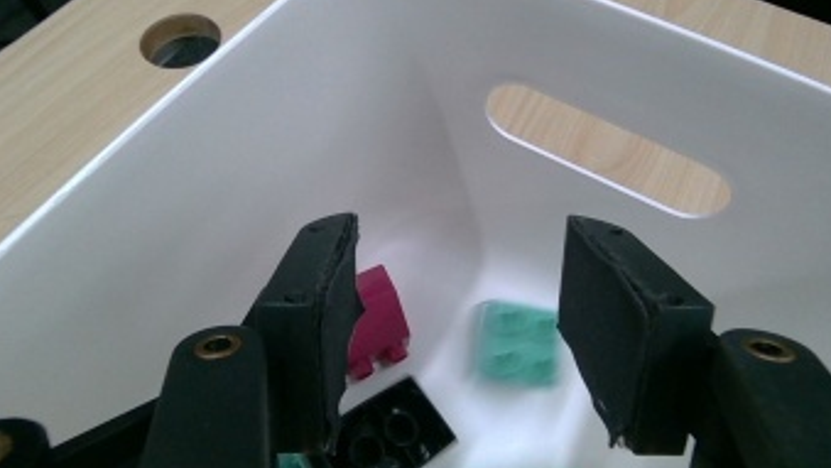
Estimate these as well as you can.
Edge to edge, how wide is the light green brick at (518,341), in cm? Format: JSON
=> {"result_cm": 3.7}
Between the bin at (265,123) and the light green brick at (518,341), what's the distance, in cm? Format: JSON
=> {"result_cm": 14.5}
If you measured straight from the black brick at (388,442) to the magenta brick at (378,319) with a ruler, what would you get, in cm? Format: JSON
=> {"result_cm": 4.8}
